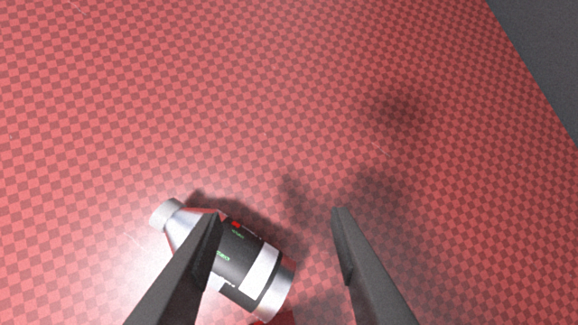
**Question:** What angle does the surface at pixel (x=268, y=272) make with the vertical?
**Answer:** roughly 62°

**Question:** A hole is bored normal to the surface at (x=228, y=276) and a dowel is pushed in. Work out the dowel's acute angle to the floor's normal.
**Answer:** roughly 12°

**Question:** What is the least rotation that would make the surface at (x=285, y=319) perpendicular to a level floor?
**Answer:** roughly 0°

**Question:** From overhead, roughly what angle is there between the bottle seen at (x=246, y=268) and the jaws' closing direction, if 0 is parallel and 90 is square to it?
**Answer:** roughly 35°

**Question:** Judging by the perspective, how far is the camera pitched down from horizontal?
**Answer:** roughly 77°

